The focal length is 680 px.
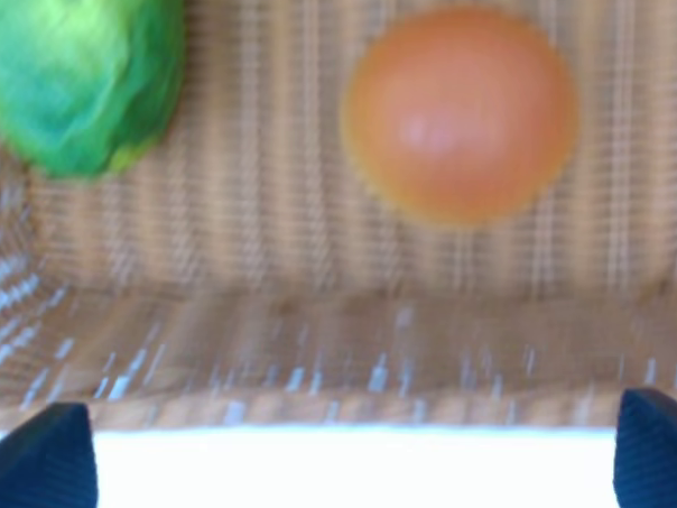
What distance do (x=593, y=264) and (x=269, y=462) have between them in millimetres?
151

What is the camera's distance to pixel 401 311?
0.248 m

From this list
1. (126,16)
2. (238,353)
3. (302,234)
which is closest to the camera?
(126,16)

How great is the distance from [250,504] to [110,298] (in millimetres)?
104

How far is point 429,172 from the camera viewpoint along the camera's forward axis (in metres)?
0.221

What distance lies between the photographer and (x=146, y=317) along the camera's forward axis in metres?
0.246

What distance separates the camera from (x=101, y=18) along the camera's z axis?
7.66 inches

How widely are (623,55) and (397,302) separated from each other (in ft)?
0.389

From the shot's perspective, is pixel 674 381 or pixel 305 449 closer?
pixel 674 381

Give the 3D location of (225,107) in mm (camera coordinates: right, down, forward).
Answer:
(-41, -53, 249)

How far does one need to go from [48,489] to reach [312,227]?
0.523 ft

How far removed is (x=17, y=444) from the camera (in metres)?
0.101

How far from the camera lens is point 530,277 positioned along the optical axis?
0.840 feet

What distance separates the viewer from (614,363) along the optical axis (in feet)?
0.702

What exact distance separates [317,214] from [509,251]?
7.3 cm

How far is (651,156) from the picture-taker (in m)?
0.248

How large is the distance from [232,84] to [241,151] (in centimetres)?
2.4

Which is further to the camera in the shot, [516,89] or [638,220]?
[638,220]

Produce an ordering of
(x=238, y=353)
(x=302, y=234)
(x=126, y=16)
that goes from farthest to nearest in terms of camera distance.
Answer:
(x=302, y=234) → (x=238, y=353) → (x=126, y=16)

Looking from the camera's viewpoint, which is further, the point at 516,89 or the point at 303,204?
the point at 303,204

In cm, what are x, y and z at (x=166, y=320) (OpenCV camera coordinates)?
(-6.1, 2.4, 24.4)

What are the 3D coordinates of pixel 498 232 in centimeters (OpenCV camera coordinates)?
(6.0, -0.8, 25.5)

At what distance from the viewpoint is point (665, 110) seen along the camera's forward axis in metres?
0.246
